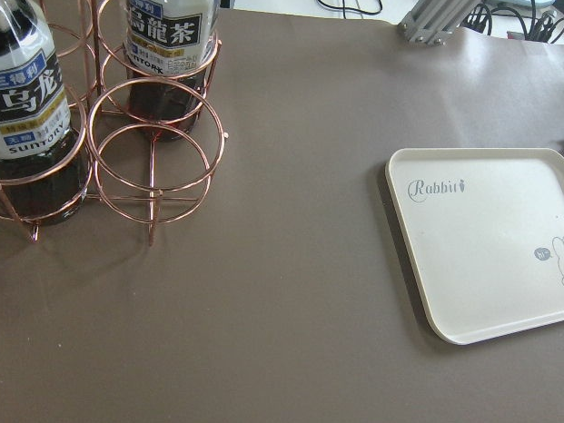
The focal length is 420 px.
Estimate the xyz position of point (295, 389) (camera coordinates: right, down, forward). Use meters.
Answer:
(0.012, 0.153, 0.361)

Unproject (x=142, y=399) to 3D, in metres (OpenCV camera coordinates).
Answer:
(-0.107, 0.144, 0.320)

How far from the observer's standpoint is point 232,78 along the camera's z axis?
46.0 centimetres

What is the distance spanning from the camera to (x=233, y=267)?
38.3cm

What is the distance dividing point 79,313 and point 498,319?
41.6 cm

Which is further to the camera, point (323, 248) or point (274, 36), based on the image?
point (274, 36)

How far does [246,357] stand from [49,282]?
0.169 m

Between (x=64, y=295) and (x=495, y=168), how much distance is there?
1.673ft

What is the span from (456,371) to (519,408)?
81 mm

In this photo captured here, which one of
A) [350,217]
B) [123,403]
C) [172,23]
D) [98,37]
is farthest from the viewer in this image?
[350,217]

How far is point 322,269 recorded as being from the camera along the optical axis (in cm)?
41.2

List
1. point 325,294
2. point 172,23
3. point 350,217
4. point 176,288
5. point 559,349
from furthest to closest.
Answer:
point 559,349 > point 350,217 > point 325,294 > point 176,288 > point 172,23

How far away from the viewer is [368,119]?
50.5 centimetres

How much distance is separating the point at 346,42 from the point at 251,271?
0.331m

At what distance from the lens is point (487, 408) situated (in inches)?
16.40

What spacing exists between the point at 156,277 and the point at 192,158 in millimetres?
121

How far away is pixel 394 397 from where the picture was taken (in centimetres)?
38.8

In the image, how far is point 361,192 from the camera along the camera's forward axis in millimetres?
462

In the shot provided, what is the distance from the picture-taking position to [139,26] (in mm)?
269

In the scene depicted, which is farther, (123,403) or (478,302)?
(478,302)

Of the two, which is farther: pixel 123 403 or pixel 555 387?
pixel 555 387

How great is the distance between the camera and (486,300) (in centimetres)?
46.3

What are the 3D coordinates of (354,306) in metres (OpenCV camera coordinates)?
(0.070, 0.092, 0.409)
